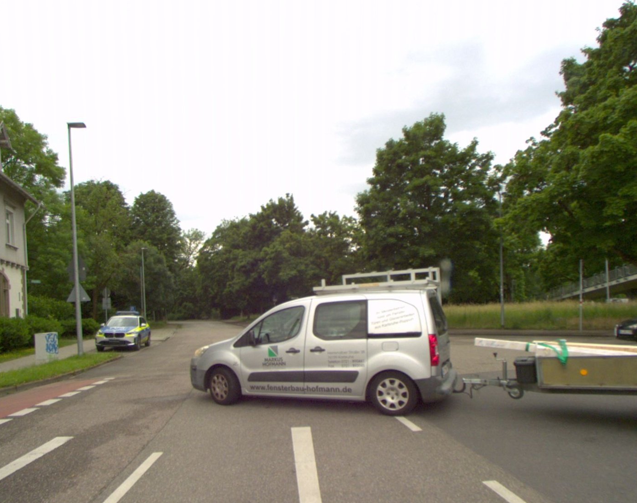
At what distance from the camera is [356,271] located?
33659 millimetres

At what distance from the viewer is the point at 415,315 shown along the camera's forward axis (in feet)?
17.9

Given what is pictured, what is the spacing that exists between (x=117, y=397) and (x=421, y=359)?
6184mm

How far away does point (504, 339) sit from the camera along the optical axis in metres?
18.2

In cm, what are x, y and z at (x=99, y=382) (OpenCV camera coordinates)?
(-558, 331, 981)

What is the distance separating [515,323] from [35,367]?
70.0 feet

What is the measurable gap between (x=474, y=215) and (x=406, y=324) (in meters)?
18.0

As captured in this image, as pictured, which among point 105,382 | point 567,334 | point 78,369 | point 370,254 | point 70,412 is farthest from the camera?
point 370,254

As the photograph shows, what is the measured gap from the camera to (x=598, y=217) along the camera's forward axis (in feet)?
57.6

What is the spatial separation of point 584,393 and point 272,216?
40.6m

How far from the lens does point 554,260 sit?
23.5 m

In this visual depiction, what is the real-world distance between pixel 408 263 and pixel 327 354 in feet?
76.0

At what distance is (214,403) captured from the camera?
6336 mm

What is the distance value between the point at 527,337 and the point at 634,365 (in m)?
15.7

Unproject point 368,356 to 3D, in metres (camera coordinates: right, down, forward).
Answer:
(0.64, 1.42, 5.49)

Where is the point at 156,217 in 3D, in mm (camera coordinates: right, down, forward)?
(-23996, -4770, 60454)

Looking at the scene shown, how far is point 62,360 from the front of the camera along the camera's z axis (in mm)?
14656

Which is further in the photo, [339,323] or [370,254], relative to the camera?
[370,254]

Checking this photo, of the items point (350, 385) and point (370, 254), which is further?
point (370, 254)

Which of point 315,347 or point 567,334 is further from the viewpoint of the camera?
point 567,334

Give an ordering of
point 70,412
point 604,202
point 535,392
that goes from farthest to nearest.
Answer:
point 604,202 → point 70,412 → point 535,392

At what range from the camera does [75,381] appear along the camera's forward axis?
412 inches

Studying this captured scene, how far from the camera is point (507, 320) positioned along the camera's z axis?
24482 millimetres
